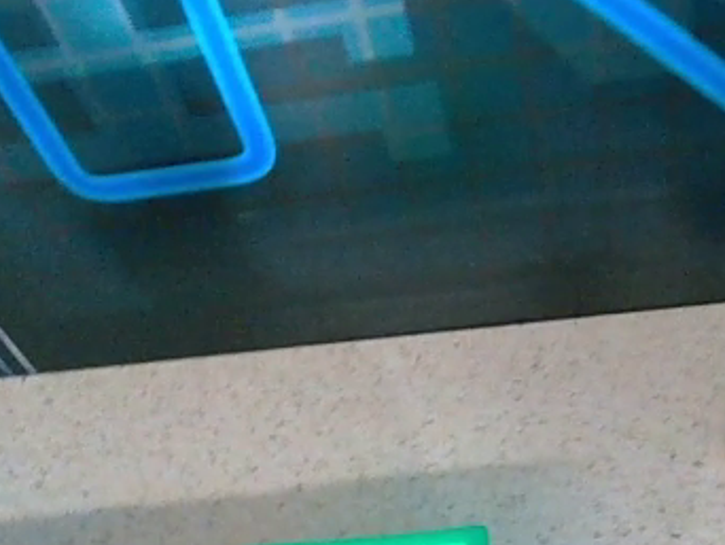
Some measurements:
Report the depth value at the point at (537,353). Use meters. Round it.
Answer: roughly 0.53m
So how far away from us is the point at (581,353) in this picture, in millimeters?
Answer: roughly 517mm
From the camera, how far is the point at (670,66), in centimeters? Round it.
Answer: roughly 41cm
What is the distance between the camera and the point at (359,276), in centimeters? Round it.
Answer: roughly 53cm
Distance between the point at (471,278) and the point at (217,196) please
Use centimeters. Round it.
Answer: roughly 16cm
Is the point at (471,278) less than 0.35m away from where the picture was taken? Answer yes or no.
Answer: no
